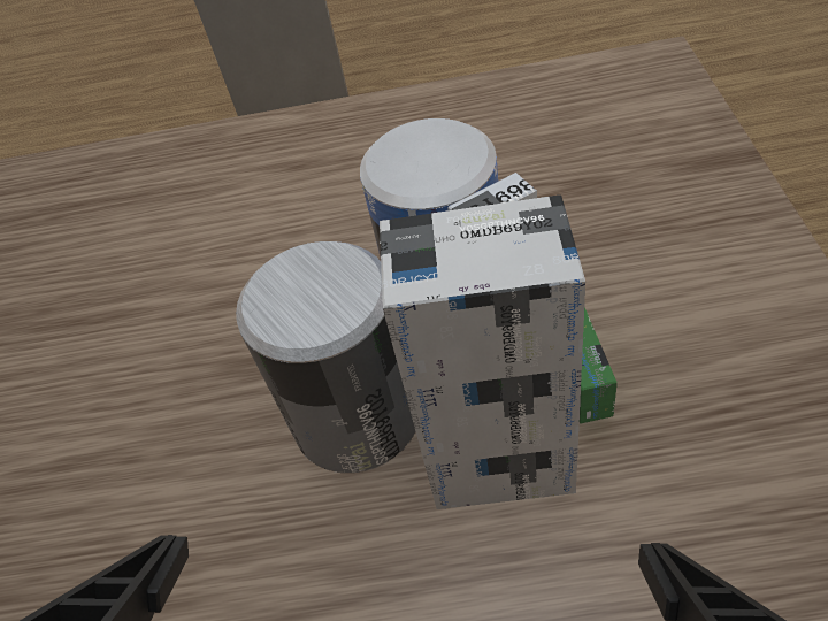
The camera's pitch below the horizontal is 49 degrees.
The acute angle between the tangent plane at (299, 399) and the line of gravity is 0 degrees.
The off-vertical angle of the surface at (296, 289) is 90 degrees.
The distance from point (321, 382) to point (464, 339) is 8.6 cm.
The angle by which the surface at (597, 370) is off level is 0 degrees.
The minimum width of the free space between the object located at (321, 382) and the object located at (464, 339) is 0.7 cm.
